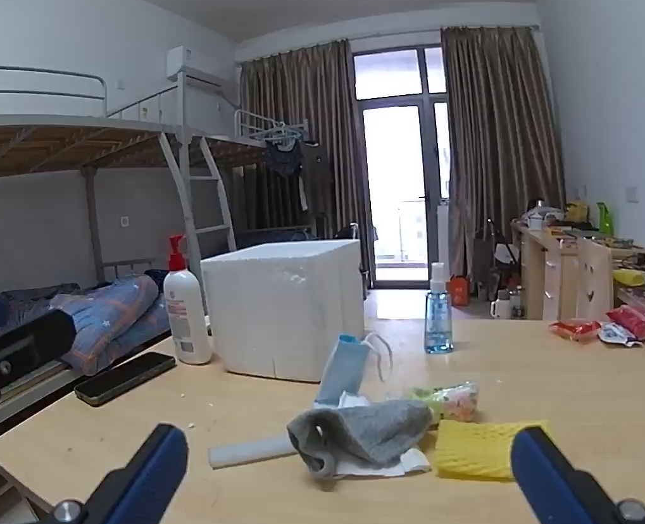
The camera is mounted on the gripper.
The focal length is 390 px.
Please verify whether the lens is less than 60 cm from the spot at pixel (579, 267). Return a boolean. False
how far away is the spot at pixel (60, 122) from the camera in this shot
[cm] Approx. 127.4 cm
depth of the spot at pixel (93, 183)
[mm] Approx. 2431 mm
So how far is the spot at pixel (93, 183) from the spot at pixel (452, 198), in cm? Approx. 306.9 cm
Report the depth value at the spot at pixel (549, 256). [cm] Approx. 170.4 cm
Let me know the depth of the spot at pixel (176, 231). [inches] Approx. 130.9 in
